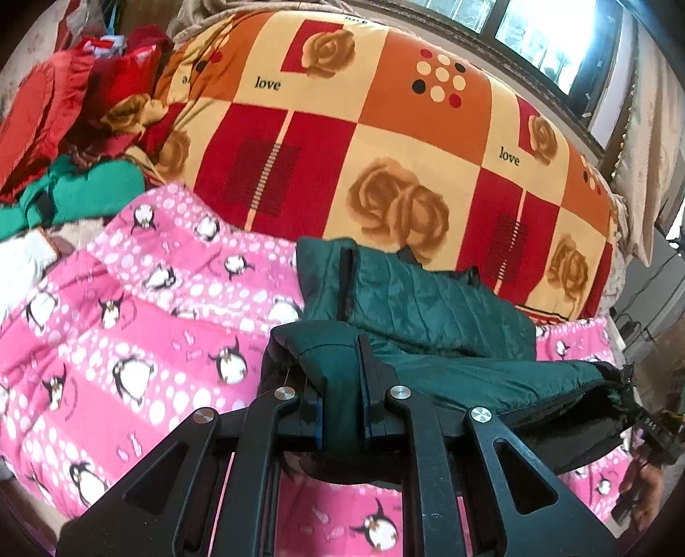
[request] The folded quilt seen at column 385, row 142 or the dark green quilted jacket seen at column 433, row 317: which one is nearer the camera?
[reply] The dark green quilted jacket is nearer the lens.
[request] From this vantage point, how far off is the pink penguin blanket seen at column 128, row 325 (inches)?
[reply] I'd say 9.5 in.
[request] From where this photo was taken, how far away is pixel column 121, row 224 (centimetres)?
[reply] It's 27.9 cm away.
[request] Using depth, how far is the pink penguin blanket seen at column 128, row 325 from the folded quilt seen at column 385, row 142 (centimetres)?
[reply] Roughly 50.1 cm in a straight line.
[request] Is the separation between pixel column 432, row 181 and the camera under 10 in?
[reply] nope
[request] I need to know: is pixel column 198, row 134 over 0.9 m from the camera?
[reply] nope
